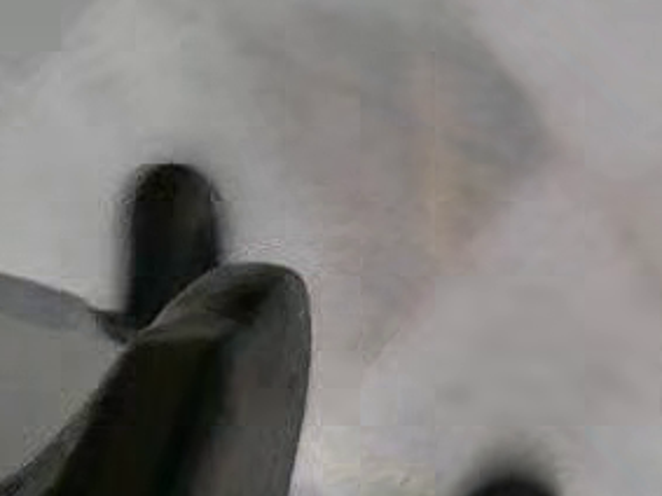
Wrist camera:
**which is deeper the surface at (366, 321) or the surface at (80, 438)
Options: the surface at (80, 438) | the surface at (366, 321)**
the surface at (366, 321)

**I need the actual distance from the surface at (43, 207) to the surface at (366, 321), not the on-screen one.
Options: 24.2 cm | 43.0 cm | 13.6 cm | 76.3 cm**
24.2 cm

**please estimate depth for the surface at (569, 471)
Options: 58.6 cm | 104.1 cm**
58.6 cm

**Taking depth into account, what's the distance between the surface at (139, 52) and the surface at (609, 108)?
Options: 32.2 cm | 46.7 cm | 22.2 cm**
32.2 cm

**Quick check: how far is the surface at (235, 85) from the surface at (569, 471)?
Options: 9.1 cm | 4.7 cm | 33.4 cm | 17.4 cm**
33.4 cm

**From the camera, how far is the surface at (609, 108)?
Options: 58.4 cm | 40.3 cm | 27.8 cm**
58.4 cm

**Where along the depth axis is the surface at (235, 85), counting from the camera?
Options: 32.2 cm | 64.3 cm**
64.3 cm

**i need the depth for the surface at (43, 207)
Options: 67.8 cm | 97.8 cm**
67.8 cm

